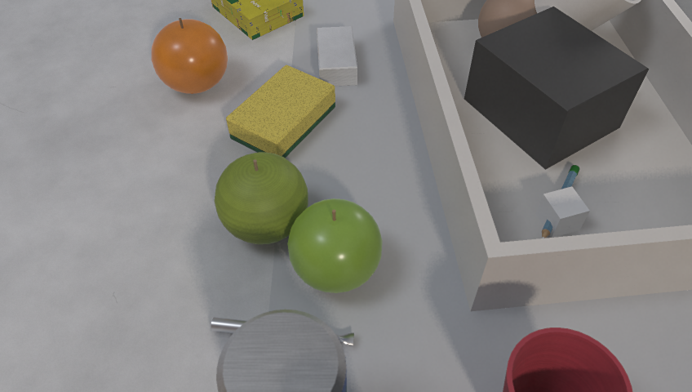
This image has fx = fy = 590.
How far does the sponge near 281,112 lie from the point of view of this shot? roughly 548 mm
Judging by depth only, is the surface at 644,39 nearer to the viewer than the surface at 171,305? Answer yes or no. no
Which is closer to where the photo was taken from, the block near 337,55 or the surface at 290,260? the surface at 290,260
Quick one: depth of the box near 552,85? roughly 498 mm
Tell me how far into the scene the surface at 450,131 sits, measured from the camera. roughly 465 mm
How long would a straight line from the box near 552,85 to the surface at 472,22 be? roughly 213 mm
